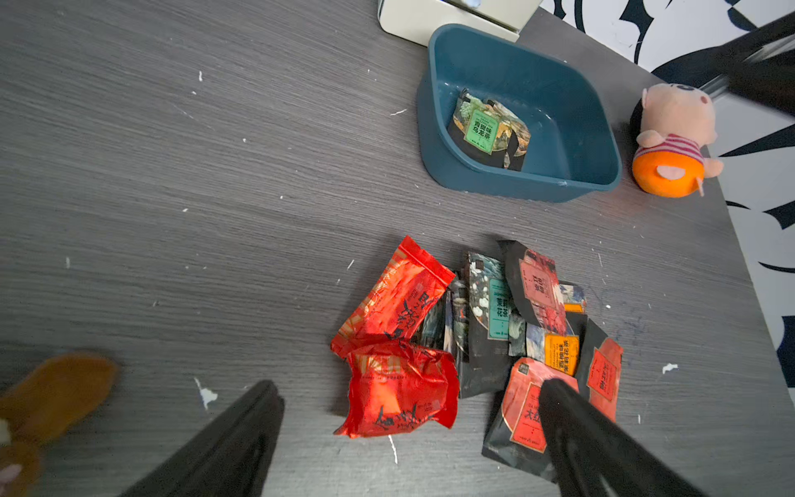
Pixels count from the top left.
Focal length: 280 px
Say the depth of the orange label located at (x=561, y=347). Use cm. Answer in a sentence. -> Looking through the camera, the orange label located at (x=561, y=347) is about 27.1 cm away.
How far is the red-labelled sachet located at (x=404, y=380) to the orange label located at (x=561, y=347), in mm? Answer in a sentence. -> distance from the red-labelled sachet located at (x=404, y=380) to the orange label located at (x=561, y=347) is roughly 169 mm
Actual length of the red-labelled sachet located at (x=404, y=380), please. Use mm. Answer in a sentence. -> In real life, the red-labelled sachet located at (x=404, y=380) is about 83 mm long.
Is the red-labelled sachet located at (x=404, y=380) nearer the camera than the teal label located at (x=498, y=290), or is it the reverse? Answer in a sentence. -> When the red-labelled sachet located at (x=404, y=380) and the teal label located at (x=498, y=290) are compared by distance to the camera, the closer is the red-labelled sachet.
